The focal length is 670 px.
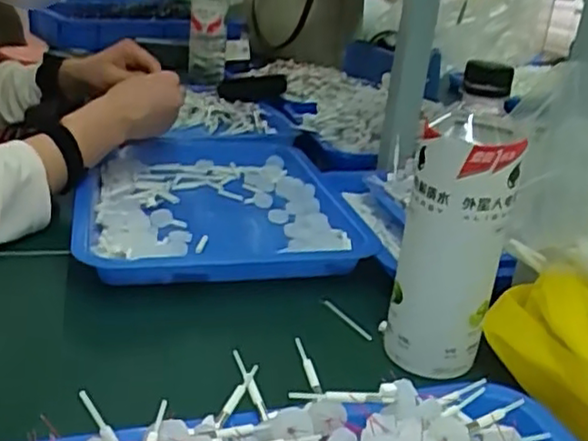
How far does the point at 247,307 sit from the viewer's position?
54.7 cm

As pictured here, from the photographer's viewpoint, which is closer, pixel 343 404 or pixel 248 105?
pixel 343 404

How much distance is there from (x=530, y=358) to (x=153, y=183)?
0.47 m

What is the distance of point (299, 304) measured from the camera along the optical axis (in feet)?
1.83

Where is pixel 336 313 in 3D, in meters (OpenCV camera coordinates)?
(0.035, 0.076, 0.551)

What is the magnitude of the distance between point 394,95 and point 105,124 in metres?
0.36

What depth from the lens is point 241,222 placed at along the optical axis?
27.41 inches

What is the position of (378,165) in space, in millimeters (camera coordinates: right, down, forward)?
(107, -70, 849)

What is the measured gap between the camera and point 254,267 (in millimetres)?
578

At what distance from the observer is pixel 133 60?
80.9 centimetres

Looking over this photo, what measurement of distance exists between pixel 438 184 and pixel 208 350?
0.732ft

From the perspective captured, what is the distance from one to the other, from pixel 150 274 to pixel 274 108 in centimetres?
55.8

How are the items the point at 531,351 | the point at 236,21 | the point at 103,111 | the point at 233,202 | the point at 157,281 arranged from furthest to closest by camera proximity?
1. the point at 236,21
2. the point at 233,202
3. the point at 103,111
4. the point at 157,281
5. the point at 531,351

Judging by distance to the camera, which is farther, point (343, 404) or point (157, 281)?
point (157, 281)

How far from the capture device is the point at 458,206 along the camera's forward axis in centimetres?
42.5

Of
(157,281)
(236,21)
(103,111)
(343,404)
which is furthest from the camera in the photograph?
(236,21)

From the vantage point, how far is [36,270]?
592 millimetres

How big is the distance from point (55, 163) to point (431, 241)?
39.0cm

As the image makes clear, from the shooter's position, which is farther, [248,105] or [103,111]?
[248,105]

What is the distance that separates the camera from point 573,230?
1.588ft

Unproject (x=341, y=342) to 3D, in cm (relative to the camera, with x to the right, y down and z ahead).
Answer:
(3.6, 9.2, 51.0)

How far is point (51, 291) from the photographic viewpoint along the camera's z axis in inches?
23.40

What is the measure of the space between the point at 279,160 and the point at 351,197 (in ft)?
0.41
